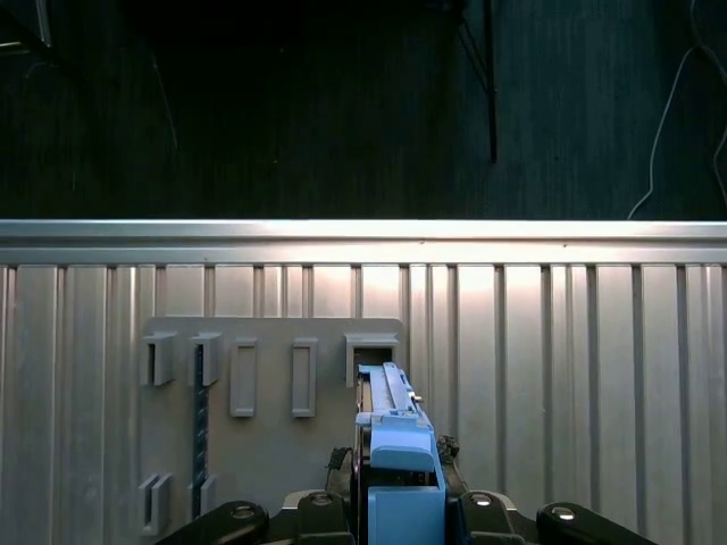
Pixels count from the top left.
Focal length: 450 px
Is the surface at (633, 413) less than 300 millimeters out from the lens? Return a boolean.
false
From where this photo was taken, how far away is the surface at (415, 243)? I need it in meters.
0.37 meters
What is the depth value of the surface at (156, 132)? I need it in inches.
46 inches
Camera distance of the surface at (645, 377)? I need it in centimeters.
38 centimeters
